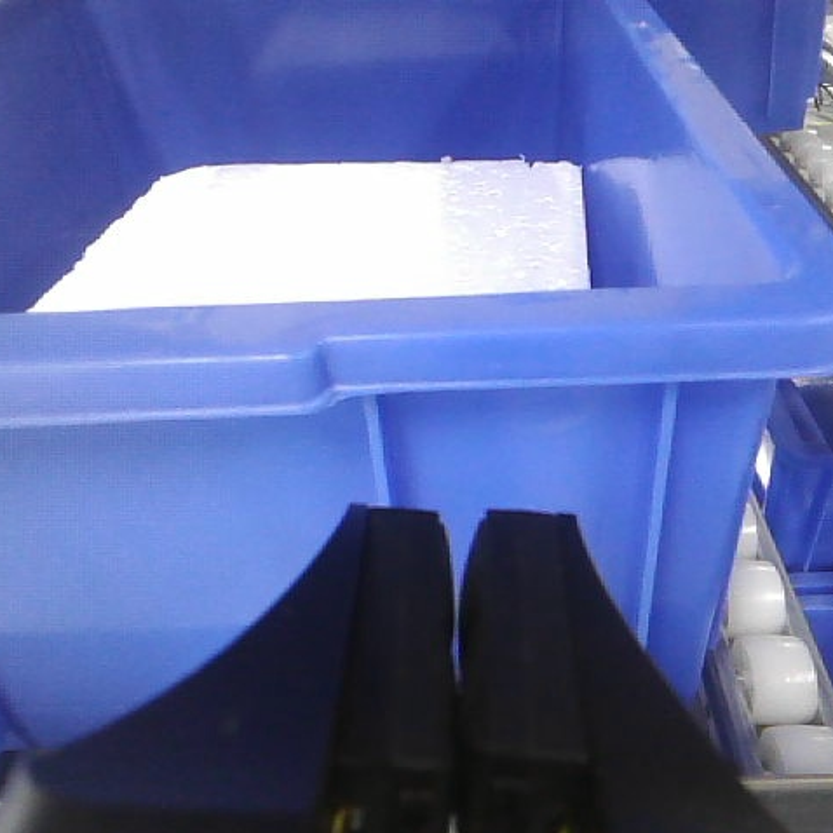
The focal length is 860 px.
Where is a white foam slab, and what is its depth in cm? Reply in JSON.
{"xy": [333, 236], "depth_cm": 43.5}
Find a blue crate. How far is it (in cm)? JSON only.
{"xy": [419, 349], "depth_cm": 17.0}
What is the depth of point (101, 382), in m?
0.17
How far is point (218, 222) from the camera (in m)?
0.46
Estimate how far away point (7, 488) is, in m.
0.21
